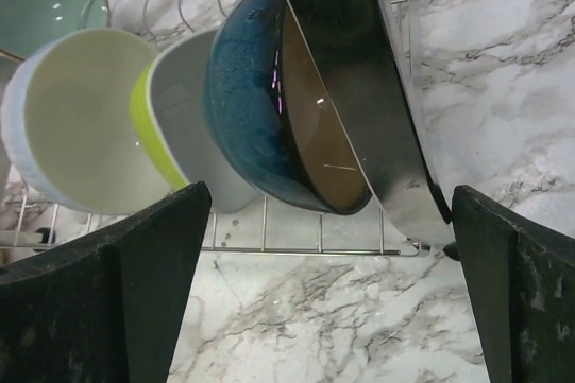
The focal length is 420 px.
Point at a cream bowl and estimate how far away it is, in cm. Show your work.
Location: (69, 139)
Endpoints: (74, 33), (89, 211)
Apparent size = sqrt((89 - 74)^2 + (211 - 33)^2) = 179 px
Real size: about 10.5 cm
Depth = focal length * real size / apparent size = 420 * 10.5 / 179 = 24.6 cm
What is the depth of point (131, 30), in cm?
42.9
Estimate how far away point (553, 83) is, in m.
0.27
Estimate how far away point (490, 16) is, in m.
0.29
